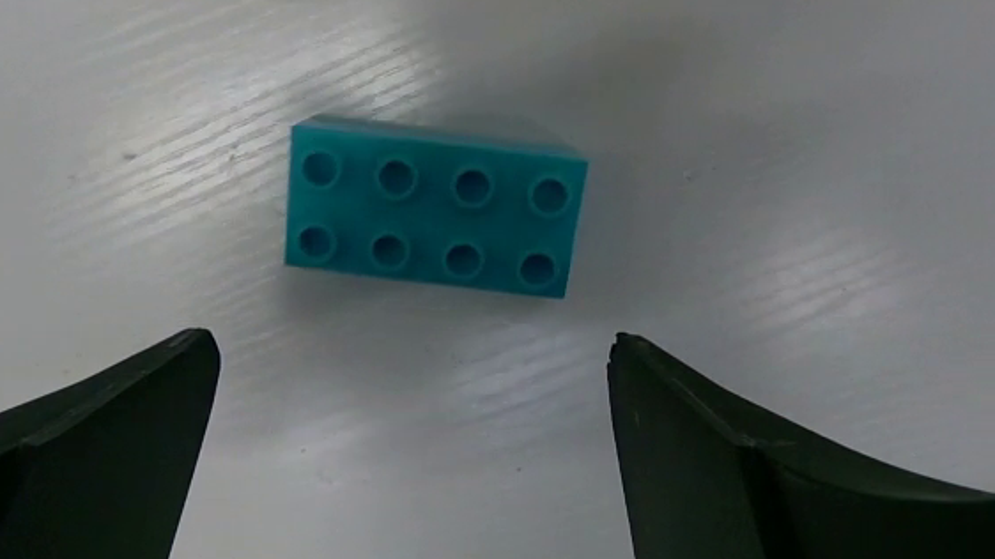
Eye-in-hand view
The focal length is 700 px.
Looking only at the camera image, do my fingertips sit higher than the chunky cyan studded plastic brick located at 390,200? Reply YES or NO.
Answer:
NO
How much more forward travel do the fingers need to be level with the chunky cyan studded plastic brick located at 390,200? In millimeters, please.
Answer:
Approx. 24 mm
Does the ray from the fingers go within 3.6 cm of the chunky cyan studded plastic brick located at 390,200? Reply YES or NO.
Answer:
YES
